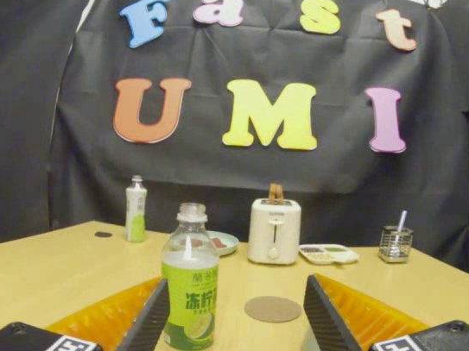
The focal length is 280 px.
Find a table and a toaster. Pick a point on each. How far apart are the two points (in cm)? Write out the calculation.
Table: pixel (26, 277), depth ≈ 35.4 cm
Toaster: pixel (274, 231), depth ≈ 65.5 cm
Offset in the image plane ≈ 47.7 cm
Depth offset = 65.5 - 35.4 = 30.1 cm
Straight-line distance = sqrt(offset in the image plane^2 + depth offset^2) = sqrt(47.7^2 + 30.1^2) = 56.4 cm
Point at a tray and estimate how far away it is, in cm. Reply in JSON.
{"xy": [328, 253], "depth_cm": 71.8}
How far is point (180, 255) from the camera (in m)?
0.251
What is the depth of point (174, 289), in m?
0.245
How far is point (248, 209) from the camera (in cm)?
96.9
